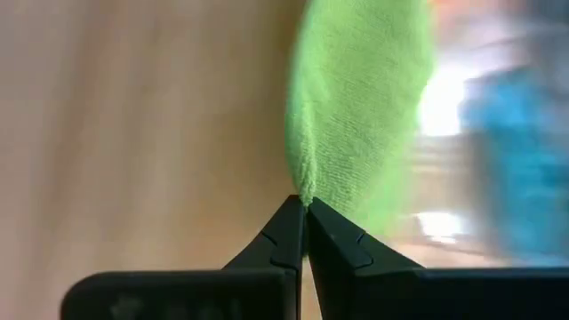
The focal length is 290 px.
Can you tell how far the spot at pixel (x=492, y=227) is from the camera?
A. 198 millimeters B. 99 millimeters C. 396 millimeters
C.
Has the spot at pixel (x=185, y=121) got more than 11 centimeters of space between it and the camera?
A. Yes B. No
A.
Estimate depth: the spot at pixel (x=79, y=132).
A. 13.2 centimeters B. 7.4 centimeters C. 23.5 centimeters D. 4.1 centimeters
C.
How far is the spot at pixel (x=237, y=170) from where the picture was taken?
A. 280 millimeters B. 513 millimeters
A.
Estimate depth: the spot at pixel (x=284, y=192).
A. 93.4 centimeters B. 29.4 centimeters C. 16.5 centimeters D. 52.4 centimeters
B.
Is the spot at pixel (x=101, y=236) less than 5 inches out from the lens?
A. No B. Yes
A.
